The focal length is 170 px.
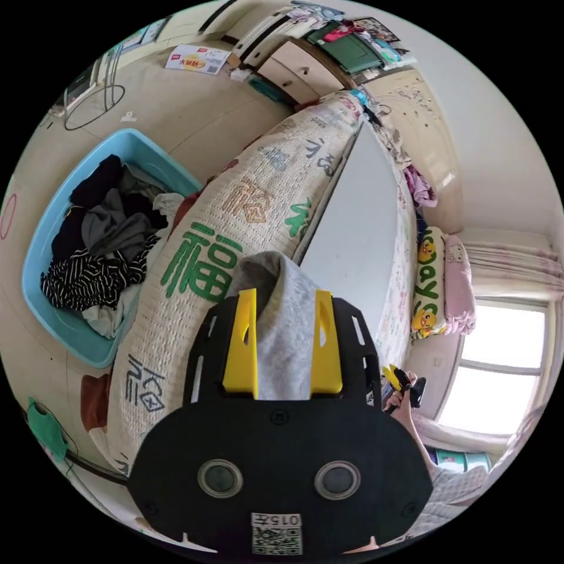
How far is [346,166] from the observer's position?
14.09 inches

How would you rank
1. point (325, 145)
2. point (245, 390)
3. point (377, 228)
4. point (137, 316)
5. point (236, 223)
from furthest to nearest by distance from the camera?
point (377, 228), point (325, 145), point (236, 223), point (137, 316), point (245, 390)

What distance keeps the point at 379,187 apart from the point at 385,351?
718 mm

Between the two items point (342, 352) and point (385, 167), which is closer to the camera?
point (342, 352)

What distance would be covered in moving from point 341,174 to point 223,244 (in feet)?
1.144

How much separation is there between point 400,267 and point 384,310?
0.329m

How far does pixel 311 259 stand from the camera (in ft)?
0.917

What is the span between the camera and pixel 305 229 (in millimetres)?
286

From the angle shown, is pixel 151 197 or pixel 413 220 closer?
pixel 151 197

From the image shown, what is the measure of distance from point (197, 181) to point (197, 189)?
0.020 metres

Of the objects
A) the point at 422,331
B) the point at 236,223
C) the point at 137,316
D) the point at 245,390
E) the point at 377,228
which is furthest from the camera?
the point at 422,331

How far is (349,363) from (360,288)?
0.366 m

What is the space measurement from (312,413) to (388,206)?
81.6 centimetres

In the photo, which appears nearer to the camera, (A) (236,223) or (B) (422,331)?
(A) (236,223)

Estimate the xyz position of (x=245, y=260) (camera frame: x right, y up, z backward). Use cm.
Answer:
(-4.8, 3.5, -20.5)

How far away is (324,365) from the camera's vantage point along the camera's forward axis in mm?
69

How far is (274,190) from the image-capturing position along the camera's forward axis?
9.83 inches

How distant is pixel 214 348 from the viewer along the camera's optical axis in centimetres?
7.5

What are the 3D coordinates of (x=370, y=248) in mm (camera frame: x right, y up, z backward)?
(254, 115, -436)

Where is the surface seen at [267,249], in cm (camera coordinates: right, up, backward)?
(-2.4, 5.8, -24.5)

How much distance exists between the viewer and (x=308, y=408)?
0.158 ft

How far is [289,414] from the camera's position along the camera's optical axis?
47 millimetres

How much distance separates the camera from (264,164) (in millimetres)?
243
